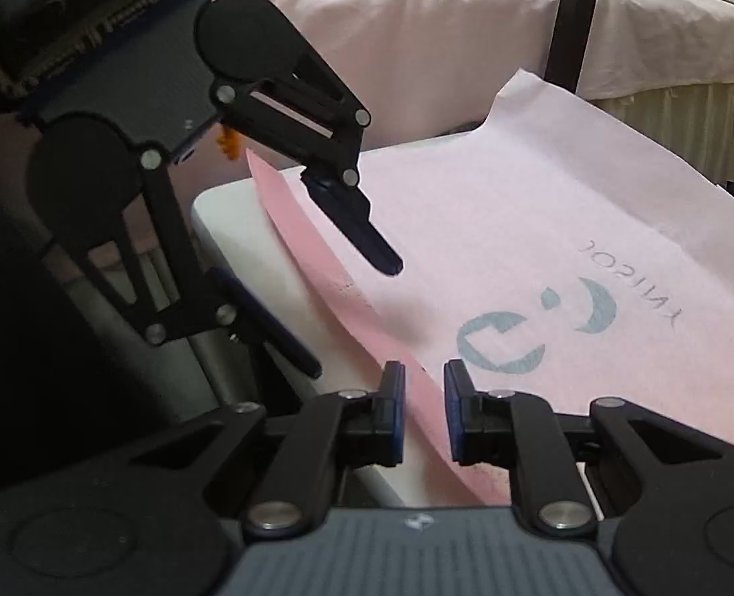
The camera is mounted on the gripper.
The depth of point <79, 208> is 16.3 cm.
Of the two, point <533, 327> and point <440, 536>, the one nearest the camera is point <440, 536>.
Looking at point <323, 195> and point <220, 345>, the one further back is point <220, 345>.
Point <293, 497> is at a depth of 6.4 cm.
